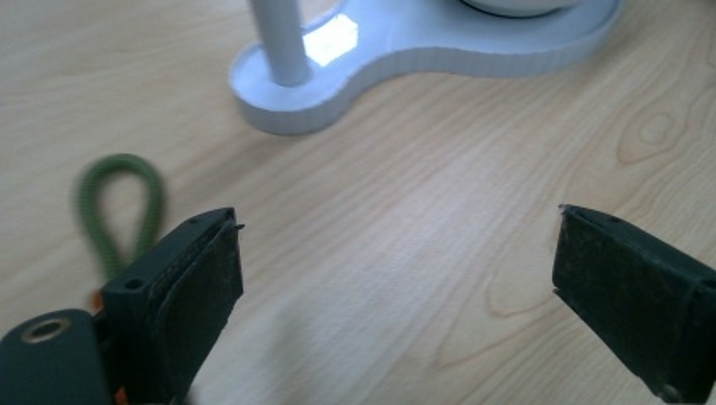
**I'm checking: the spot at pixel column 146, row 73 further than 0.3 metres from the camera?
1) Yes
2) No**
2

